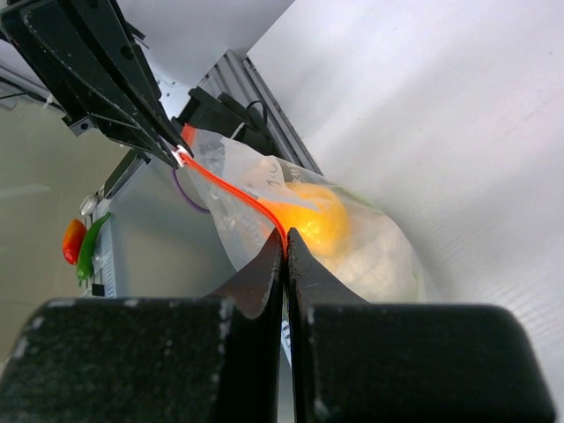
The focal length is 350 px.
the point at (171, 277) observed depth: 62 cm
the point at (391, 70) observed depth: 47 cm
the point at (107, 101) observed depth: 24 cm
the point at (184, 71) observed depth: 72 cm
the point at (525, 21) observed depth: 38 cm
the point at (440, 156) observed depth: 39 cm
